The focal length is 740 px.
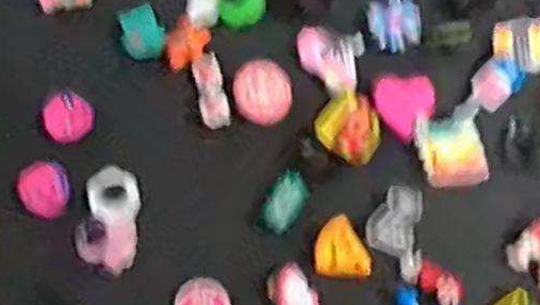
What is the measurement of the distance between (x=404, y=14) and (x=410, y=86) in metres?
0.038

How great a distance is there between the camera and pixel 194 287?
32.4 cm

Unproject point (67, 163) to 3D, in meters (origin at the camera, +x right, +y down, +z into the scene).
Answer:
(-0.095, 0.005, 0.347)

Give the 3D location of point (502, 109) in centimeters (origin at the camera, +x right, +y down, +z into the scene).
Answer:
(10.7, -2.0, 34.6)

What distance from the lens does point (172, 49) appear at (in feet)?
1.192

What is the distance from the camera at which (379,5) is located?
36.2cm

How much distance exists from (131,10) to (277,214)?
0.127 m

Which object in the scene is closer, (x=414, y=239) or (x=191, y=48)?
(x=414, y=239)

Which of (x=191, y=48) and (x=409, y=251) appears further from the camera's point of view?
(x=191, y=48)

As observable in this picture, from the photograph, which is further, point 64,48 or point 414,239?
point 64,48

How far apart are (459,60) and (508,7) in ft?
0.129

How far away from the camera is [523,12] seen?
0.363 metres

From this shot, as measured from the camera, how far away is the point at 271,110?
34.7 centimetres

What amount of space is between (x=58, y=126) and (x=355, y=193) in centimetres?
14.3

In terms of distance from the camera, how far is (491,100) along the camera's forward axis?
0.347 m

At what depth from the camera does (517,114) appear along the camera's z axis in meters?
0.345

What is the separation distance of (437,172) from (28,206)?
0.615 feet

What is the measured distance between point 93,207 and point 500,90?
0.196 meters

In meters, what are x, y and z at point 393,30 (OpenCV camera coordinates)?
(0.059, -0.058, 0.358)

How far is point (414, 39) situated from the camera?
14.01 inches

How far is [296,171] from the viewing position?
34.0cm
